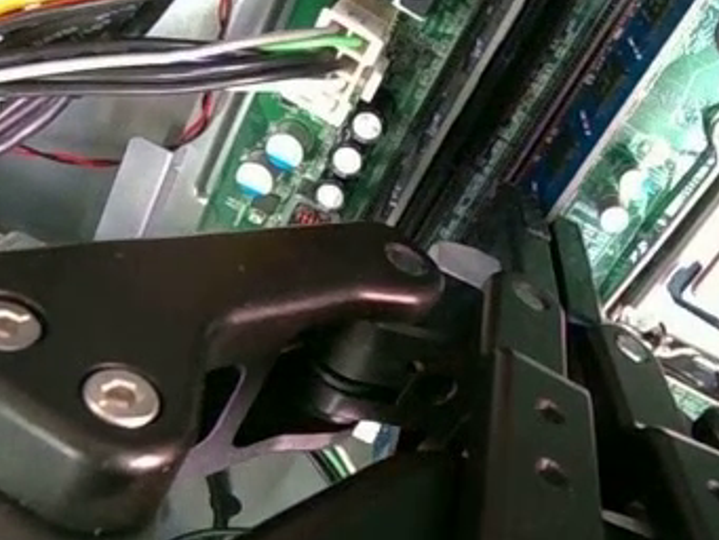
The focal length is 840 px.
the spot at 17,62 observed depth ... 5 inches
camera depth of the spot at 705,195 ... 7 inches
the spot at 241,252 distance to camera ... 4 inches
depth of the spot at 254,349 ... 4 inches
the spot at 344,13 depth estimate ... 6 inches
